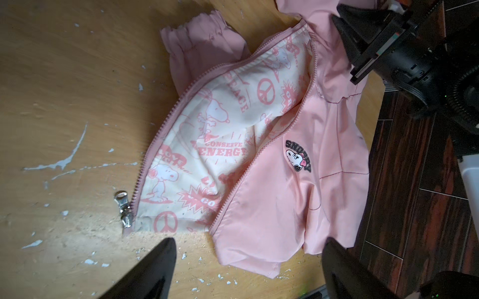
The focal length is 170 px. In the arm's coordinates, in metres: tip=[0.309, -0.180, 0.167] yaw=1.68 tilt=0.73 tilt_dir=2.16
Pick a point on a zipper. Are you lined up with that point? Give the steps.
Zipper: pixel (185, 98)
Spot straight below the gripper: (173, 184)
Gap right in the image ~ 0.008 m
Gap up in the image ~ 0.090 m
Image right, in the arm's axes = (cos(yaw), sin(yaw)) = (cos(1.68), sin(1.68)) = (-0.109, 0.994)
Image up, in the arm's axes = (-sin(yaw), cos(yaw)) = (-0.994, -0.109)
Move = gap right * image right + gap up * image up = 0.008 * (-0.109, 0.994) + 0.090 * (-0.994, -0.109) = (-0.090, -0.002) m
Target = tip + move = (0.309, -0.180) + (-0.090, -0.002) = (0.219, -0.182) m
Length of the move = sqrt((-0.090)**2 + (-0.002)**2) = 0.090 m
Lined up (within 0.02 m)? 0.090 >= 0.02, so no
